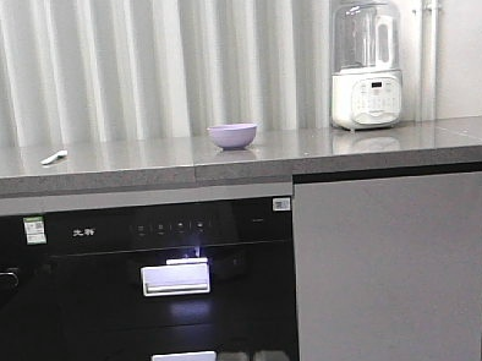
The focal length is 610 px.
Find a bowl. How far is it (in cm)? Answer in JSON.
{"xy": [233, 136], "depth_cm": 155.1}
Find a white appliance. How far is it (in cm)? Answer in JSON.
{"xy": [366, 65], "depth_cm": 181.2}
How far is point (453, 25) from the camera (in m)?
1.906
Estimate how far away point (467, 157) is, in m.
1.394
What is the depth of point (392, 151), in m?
1.388
